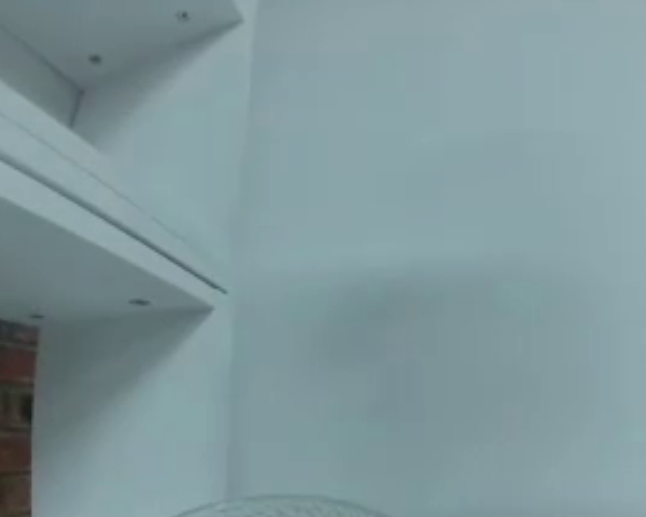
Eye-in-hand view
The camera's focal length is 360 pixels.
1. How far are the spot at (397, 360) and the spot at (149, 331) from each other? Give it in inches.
10.4 inches
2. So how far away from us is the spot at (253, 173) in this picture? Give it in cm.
54.5 centimeters
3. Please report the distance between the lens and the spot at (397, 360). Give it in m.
0.402 meters
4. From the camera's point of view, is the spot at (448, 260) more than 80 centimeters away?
no
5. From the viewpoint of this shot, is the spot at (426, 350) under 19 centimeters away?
no
